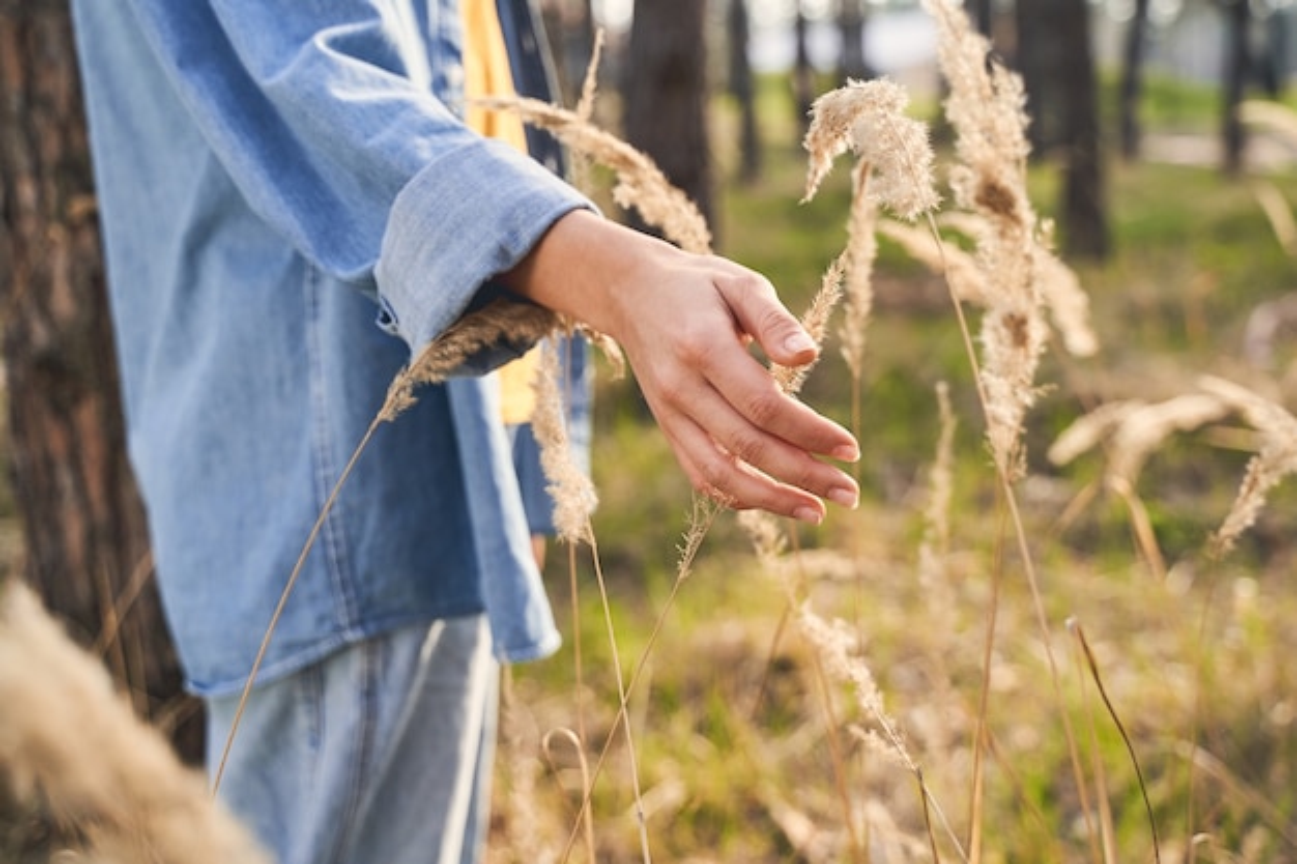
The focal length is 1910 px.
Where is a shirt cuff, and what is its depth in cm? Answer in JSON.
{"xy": [463, 235], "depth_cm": 97.7}
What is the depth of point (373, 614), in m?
1.272
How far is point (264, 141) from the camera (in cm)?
112.0
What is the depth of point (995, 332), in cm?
112.0
